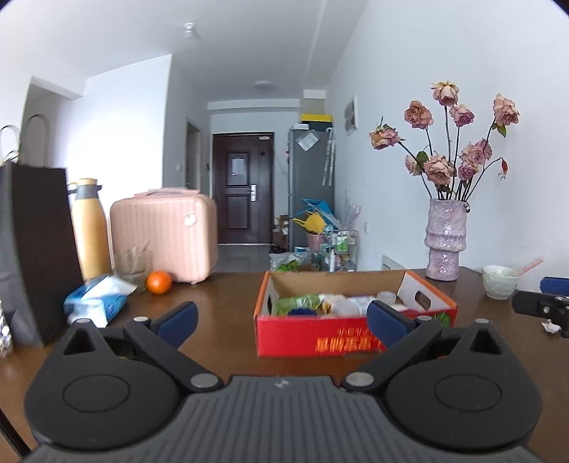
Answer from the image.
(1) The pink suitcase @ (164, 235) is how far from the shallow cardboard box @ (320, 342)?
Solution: 48.8 cm
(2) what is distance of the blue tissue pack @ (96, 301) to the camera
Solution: 40.1 cm
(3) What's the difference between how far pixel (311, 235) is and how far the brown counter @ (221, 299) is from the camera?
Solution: 237.0 cm
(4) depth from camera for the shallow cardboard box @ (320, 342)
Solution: 36.3 cm
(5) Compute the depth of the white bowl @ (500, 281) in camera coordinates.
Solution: 48.6 cm
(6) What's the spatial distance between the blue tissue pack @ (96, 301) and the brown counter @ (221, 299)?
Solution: 28.4 cm
